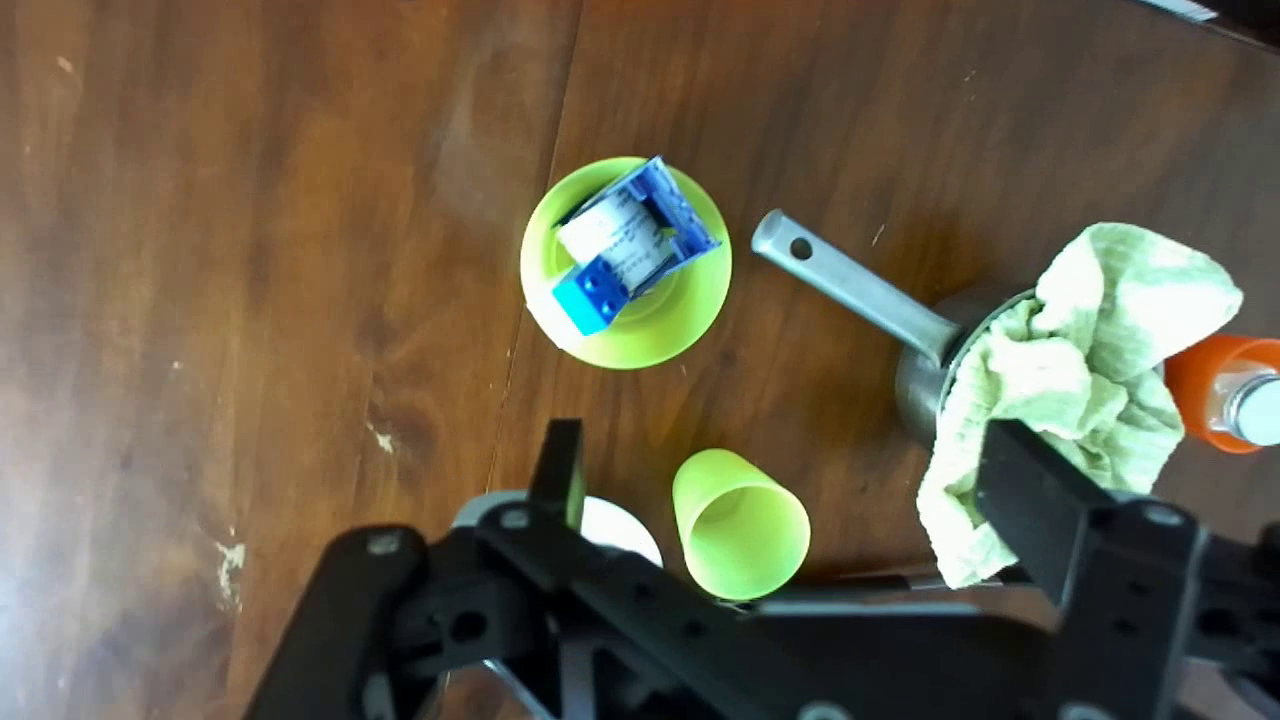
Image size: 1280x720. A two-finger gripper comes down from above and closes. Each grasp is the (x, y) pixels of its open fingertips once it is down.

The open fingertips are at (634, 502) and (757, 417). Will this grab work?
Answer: No

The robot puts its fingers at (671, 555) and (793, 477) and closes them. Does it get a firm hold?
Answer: Yes

